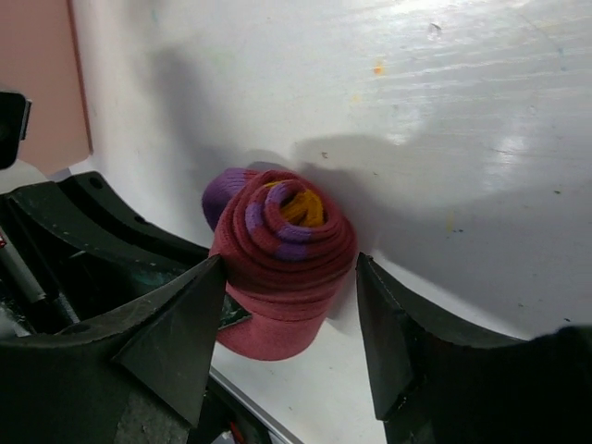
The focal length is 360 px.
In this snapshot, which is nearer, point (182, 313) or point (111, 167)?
point (182, 313)

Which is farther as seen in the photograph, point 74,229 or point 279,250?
point 74,229

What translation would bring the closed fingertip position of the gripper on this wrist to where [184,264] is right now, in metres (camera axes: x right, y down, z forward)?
(-0.056, 0.004, 0.039)

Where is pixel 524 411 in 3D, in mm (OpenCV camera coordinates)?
(25, 22, 41)

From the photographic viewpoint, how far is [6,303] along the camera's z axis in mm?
166

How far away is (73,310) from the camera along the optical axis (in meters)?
0.168

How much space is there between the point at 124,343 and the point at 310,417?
0.870 feet

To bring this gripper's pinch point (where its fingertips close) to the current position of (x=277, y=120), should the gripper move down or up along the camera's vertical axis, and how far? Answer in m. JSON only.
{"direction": "up", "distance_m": 0.063}

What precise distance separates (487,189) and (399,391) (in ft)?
0.218

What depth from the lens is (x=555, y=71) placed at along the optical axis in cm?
8.7

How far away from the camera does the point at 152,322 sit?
8.2cm

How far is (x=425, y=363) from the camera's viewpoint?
0.208 feet

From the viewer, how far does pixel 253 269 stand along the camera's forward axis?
0.142 metres

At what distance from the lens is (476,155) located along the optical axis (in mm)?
109

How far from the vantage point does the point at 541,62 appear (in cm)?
8.8

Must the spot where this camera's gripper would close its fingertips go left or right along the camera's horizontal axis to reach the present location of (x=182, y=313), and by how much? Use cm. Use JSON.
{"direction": "left", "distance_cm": 2.7}

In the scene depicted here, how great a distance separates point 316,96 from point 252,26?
41 mm

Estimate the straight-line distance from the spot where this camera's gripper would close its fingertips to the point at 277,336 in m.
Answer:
0.039

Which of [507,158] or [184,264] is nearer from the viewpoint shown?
[507,158]

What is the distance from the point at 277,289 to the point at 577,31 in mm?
118

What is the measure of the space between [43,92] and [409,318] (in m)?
0.338

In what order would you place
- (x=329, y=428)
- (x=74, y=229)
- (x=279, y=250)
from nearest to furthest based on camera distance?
(x=279, y=250)
(x=74, y=229)
(x=329, y=428)

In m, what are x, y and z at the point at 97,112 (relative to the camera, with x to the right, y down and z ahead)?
(-0.186, -0.097, 0.325)

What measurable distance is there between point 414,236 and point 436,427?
0.081m

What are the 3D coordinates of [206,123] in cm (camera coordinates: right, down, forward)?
(-5.5, -5.5, 20.6)

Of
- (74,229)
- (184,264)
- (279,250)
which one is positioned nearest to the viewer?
(279,250)

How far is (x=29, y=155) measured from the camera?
32.3 cm
